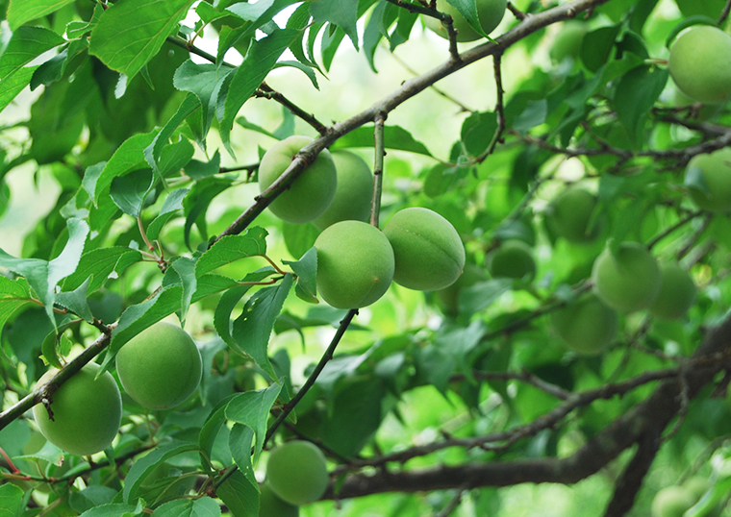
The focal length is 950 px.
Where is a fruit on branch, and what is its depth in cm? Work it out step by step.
Position in the image: (82, 411)
Edge pixels: (57, 446), (109, 373)
Size in the image = √((109 − 57)² + (446 − 373)²) = 90 px
True size ≈ 4.3 cm
Depth = focal length × true size ÷ size in the image = 950 × 4.3 ÷ 90 = 45.4 cm
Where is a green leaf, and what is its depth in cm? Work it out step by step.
Position in the image: (250, 77)
Edge pixels: (221, 138), (283, 29)
Size in the image = √((283 − 221)² + (138 − 29)²) = 125 px
True size ≈ 5.6 cm
Depth = focal length × true size ÷ size in the image = 950 × 5.6 ÷ 125 = 42.6 cm
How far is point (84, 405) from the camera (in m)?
0.45
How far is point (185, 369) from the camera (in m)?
0.46
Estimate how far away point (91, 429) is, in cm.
45.1
